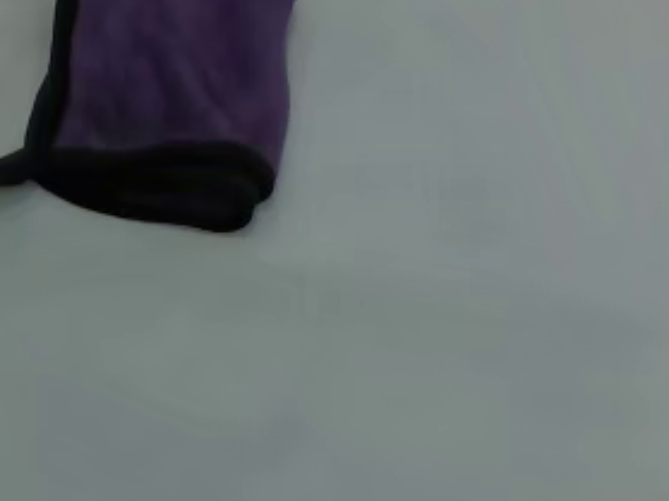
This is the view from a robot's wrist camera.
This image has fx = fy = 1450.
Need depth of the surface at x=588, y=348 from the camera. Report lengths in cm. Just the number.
54.5
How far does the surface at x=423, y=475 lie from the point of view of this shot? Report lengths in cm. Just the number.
51.3
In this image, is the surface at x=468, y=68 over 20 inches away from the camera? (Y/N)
Y
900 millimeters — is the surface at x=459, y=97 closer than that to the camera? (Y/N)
Y
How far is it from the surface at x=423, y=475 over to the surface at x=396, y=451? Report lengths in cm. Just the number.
1.3
